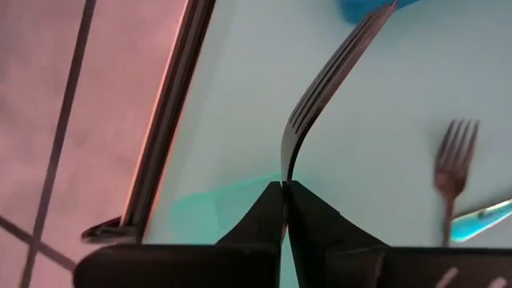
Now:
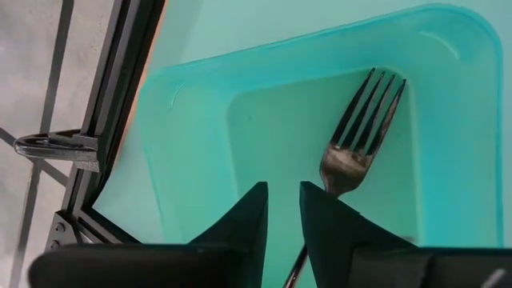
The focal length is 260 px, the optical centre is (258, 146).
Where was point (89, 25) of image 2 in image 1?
[87, 112]
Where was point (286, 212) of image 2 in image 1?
hidden
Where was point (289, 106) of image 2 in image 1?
[247, 196]
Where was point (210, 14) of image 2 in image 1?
[198, 149]
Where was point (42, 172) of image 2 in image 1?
[39, 252]
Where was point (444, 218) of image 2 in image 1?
hidden
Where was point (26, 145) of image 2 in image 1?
[88, 237]
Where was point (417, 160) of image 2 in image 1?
hidden
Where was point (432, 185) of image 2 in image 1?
hidden
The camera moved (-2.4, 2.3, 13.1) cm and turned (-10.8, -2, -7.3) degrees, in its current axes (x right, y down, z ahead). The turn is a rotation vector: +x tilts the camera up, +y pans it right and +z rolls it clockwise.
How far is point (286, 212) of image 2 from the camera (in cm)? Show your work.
In image 1: hidden, so can't triangulate
Estimated depth ≈ 17.2 cm
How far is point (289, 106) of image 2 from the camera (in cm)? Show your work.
In image 1: (247, 196)
Lens distortion: small
With the camera's turn undone = (247, 196) rotated by (10.8, 2, 7.3) degrees = (253, 145)
Parallax in y = 145 - 106 = 39 px
Pixels from centre = 145 - 146 = -1 px
Depth = (focal length × move down - pixels from centre × move ahead) / parallax = (260 × 2.3 - (-1) × 13.1) / 39 = (598 - (-13.1)) / 39 = 611.1 / 39 = 15.7 cm
